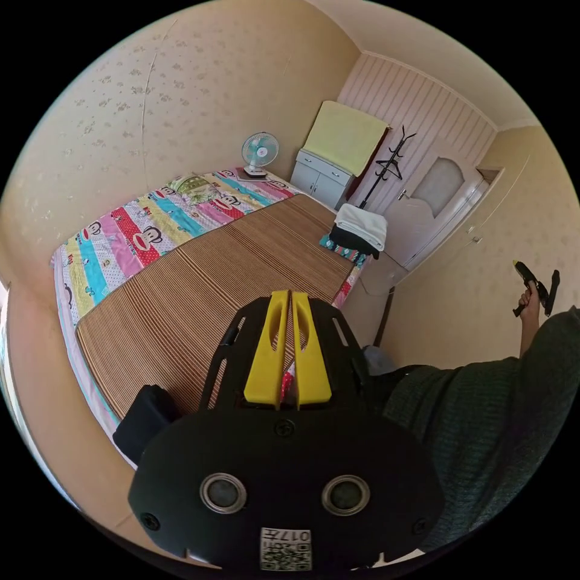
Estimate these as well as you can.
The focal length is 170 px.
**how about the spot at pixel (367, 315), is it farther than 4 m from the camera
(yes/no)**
no

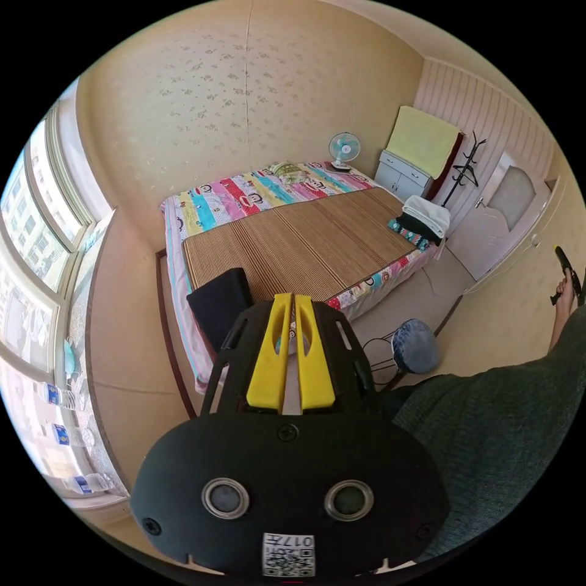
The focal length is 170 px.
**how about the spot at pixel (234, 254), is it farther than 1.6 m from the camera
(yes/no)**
no

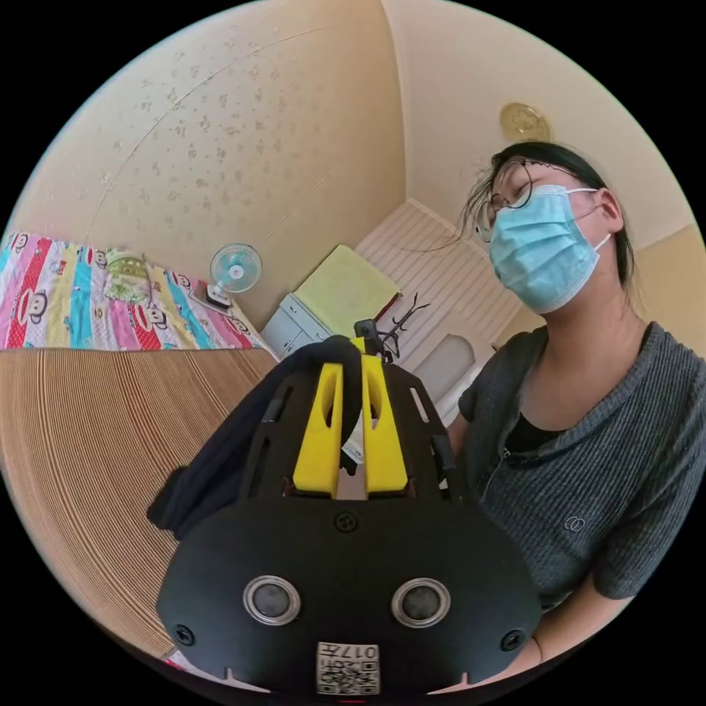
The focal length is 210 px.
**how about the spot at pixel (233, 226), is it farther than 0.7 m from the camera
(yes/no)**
yes

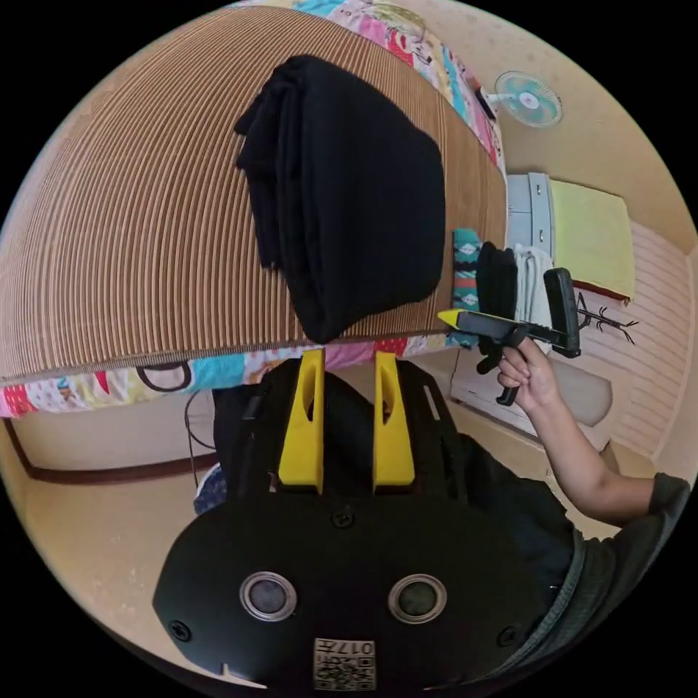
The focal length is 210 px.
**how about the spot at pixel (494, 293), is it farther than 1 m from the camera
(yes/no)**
no

